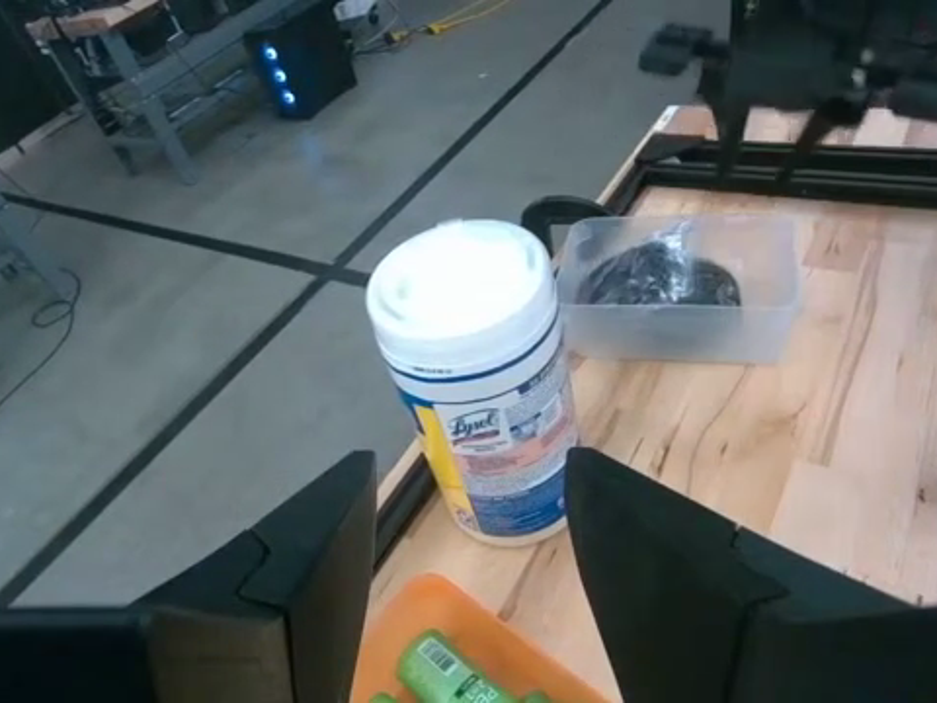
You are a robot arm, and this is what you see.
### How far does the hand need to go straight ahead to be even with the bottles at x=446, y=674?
Roughly 18.7 cm

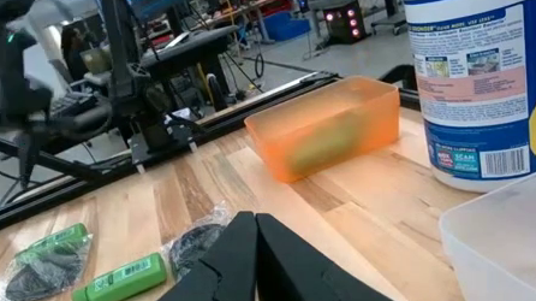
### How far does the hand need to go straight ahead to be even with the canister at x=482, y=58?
Roughly 21.6 cm

